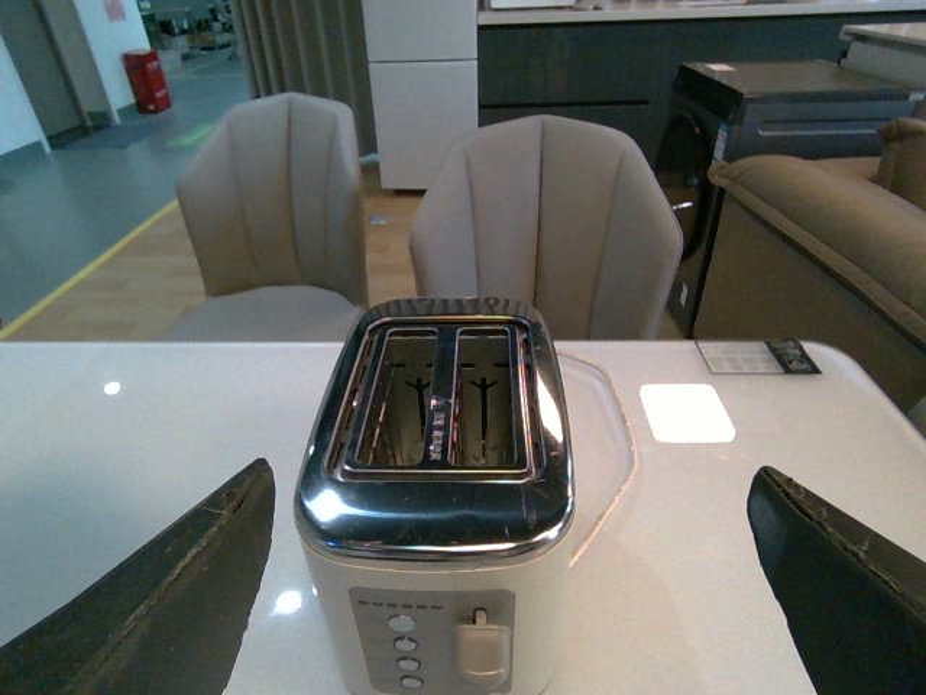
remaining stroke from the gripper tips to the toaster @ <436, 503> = 0.137 meters
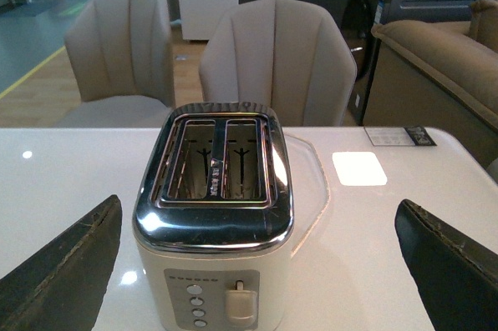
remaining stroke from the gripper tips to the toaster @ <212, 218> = 0.140 meters
